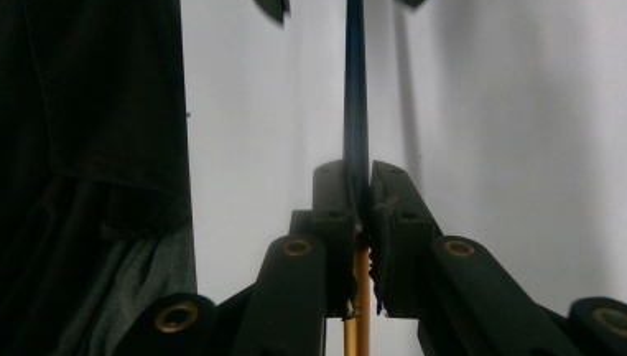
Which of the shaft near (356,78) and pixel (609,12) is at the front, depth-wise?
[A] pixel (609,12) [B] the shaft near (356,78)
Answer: B
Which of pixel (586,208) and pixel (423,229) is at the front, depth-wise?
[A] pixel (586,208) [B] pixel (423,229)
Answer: B
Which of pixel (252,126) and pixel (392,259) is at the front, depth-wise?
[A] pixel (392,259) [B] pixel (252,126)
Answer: A
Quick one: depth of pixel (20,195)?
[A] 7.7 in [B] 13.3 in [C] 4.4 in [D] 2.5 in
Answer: A
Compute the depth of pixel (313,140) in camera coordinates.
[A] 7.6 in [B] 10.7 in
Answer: A
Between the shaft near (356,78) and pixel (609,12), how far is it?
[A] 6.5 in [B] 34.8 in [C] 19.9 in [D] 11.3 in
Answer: A
